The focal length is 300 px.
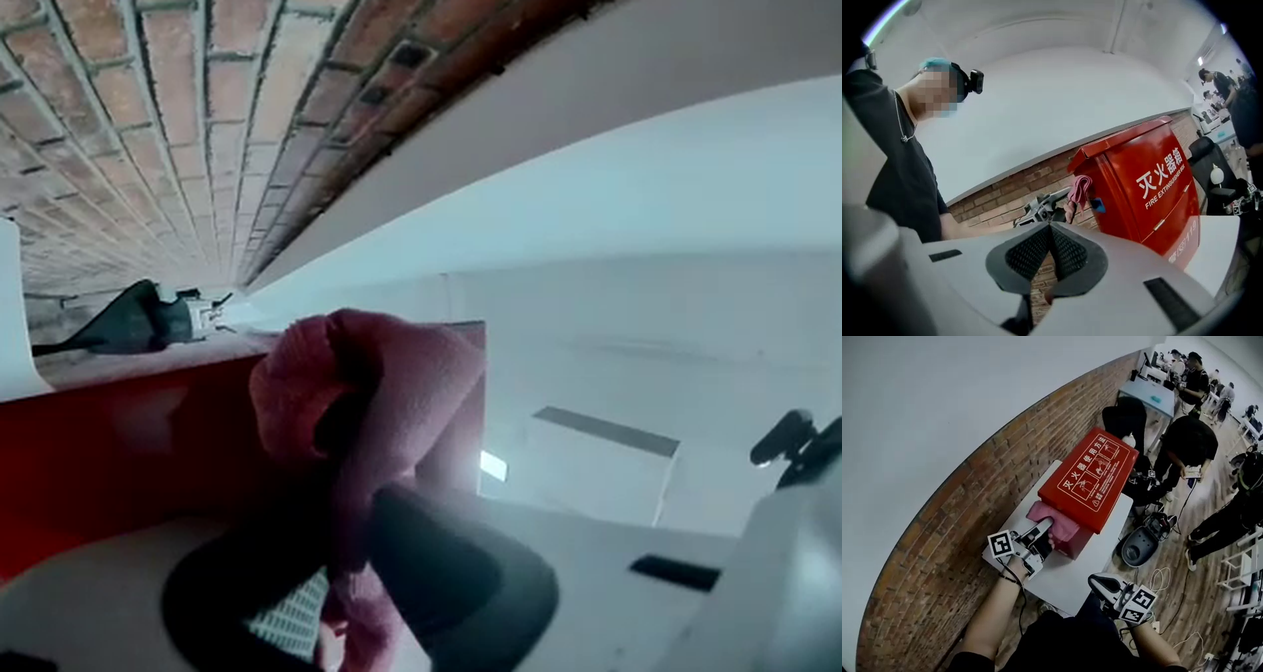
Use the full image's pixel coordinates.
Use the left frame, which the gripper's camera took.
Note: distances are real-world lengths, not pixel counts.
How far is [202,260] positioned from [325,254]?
849 mm

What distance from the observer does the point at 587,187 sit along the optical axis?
11.96 inches

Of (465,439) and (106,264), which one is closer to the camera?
(465,439)

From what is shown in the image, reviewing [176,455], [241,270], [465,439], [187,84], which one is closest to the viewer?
[176,455]

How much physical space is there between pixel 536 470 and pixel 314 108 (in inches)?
92.36

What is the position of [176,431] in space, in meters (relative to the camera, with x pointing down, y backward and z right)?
(0.034, -0.078, -0.082)

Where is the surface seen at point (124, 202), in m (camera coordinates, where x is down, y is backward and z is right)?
(-0.261, -0.364, -0.540)

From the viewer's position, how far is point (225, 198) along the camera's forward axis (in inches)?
19.91

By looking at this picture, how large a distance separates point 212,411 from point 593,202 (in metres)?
0.45

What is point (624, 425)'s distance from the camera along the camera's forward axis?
173.6 centimetres

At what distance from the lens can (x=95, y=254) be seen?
22.35 inches

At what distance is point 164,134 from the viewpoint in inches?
9.66

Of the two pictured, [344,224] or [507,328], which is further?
[507,328]

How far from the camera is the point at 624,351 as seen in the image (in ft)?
5.67

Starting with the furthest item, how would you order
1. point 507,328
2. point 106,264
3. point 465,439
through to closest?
point 507,328
point 106,264
point 465,439

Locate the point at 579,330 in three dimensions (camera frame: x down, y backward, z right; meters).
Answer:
(-0.038, -1.957, 1.047)

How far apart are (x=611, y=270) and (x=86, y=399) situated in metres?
2.13

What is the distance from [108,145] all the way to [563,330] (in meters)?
2.29

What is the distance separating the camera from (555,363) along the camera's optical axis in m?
2.13

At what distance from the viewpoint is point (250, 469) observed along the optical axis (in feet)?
0.32

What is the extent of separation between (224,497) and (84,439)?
0.189ft

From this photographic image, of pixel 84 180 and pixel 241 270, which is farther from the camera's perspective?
pixel 241 270

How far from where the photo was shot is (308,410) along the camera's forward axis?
9.0cm
